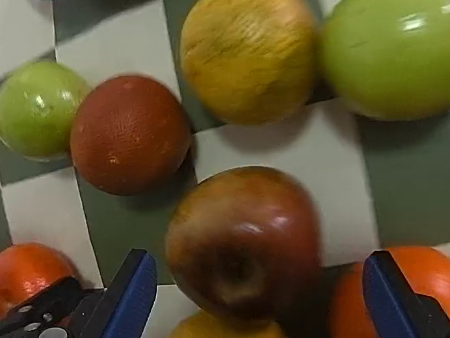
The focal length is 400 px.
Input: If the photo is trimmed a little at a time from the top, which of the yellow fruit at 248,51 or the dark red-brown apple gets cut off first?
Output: the yellow fruit
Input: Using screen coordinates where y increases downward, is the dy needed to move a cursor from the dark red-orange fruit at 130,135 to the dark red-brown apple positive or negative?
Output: positive
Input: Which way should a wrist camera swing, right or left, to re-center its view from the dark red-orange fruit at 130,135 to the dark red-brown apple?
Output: right
